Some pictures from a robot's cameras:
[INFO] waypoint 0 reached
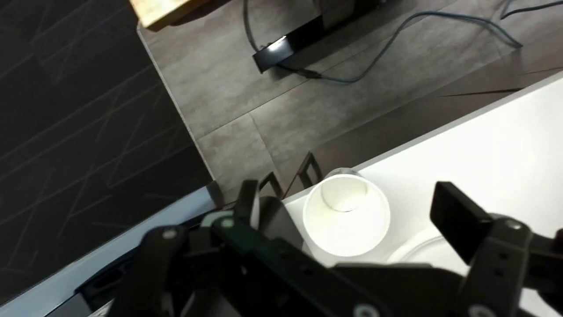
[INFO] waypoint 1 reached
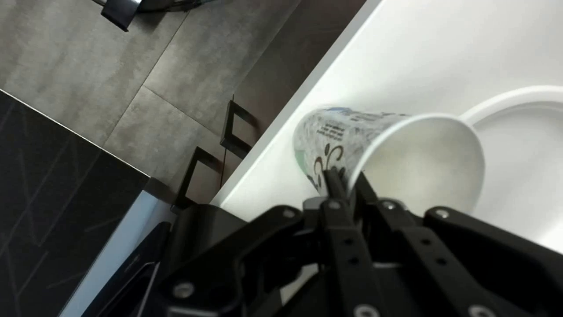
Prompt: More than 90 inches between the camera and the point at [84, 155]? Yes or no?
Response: No

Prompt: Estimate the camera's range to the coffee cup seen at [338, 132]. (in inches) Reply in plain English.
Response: The distance between the lens and the coffee cup seen at [338, 132] is 7.6 inches.

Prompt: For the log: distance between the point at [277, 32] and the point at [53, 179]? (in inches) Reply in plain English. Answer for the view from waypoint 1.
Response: The segment joining the point at [277, 32] and the point at [53, 179] has a length of 35.8 inches.

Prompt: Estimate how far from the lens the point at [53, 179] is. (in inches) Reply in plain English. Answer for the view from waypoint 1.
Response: From where the picture was taken, the point at [53, 179] is about 43.7 inches away.

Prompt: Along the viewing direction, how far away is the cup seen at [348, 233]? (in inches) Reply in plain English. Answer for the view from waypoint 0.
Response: From the lens, the cup seen at [348, 233] is about 16.2 inches away.

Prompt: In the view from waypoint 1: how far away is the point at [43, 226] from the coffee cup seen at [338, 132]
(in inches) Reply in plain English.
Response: The distance of the coffee cup seen at [338, 132] from the point at [43, 226] is about 53.3 inches.

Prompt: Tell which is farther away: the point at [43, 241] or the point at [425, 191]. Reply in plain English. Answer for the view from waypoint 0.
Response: Of the two, the point at [43, 241] and the point at [425, 191], the farther is the point at [43, 241].

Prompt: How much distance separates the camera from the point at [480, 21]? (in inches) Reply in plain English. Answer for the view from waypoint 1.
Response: The distance between the lens and the point at [480, 21] is 10.0 inches.

